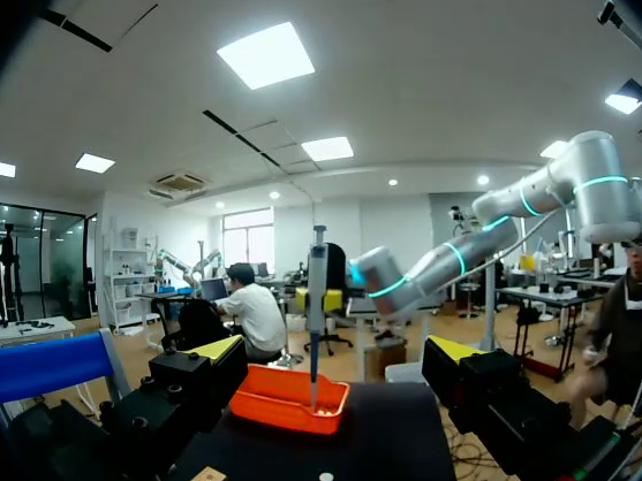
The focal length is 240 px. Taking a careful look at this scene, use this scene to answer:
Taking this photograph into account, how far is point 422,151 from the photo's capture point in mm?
3213

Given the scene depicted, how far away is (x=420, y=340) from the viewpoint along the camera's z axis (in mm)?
2883

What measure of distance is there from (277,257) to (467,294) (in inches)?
162.94

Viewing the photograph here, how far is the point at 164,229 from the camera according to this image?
4.63 meters

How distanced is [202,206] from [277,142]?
312.3cm

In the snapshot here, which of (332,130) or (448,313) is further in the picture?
(448,313)

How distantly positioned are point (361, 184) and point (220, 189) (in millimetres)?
2709

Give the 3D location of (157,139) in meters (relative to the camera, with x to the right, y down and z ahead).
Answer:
(-1.960, -1.215, 2.261)

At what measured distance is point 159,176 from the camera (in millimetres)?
3312

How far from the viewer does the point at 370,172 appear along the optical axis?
3854 millimetres

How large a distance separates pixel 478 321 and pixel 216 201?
18.297 feet

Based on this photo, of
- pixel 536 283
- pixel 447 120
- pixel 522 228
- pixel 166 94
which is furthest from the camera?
pixel 522 228

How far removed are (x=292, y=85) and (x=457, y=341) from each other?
343.4cm

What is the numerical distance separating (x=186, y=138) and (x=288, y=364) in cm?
287.0

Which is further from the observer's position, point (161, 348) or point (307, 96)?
point (161, 348)

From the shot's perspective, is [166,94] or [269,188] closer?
[166,94]

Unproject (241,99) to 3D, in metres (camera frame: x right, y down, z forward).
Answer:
(-0.757, -1.325, 1.936)

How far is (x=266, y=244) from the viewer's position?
5.68 meters

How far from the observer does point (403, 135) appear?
277.8 cm

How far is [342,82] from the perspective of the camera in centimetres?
182.1

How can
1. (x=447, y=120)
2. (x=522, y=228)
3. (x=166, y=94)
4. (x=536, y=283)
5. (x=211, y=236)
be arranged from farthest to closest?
(x=211, y=236) > (x=522, y=228) > (x=536, y=283) > (x=447, y=120) > (x=166, y=94)

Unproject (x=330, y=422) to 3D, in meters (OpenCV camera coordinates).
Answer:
(0.014, 0.365, 0.391)

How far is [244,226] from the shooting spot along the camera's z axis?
19.101 feet
